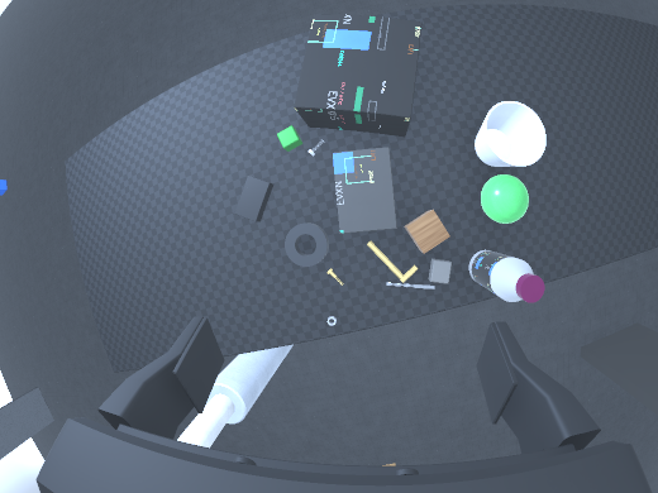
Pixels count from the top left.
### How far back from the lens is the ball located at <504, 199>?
36.4 cm

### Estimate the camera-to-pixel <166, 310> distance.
53.1 cm

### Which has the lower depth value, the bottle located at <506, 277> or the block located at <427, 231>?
The bottle

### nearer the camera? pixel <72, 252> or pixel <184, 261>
Pixel <184, 261>

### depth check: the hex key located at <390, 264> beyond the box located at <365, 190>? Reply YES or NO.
YES

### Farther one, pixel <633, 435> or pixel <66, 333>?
Pixel <66, 333>

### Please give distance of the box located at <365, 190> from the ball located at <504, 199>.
18.3 cm

